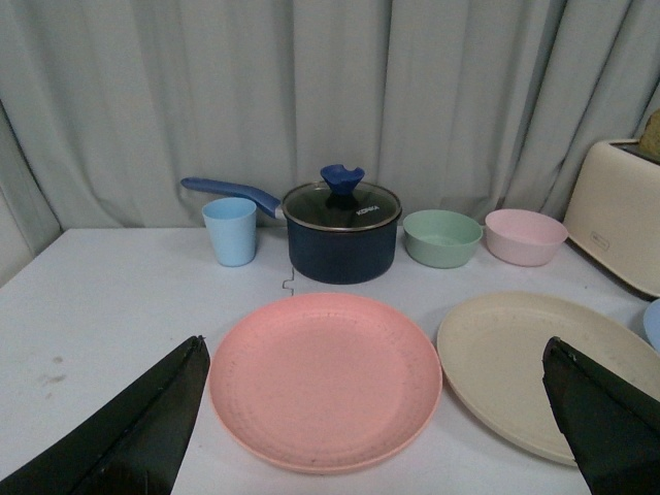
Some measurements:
Please give the horizontal and the vertical move that line up the jaws with the pink plate near (326,381). I need it in cm. left by 1.2 centimetres, down by 25.4 centimetres
What's the approach-axis offset to the pink plate near (326,381) from the fingertips, in cm? 22.2 centimetres
does the gripper need to shift right to line up with the beige plate near (493,337) yep
Approach-axis distance from fingertips to the beige plate near (493,337), please. I need it in cm. 27.8 centimetres
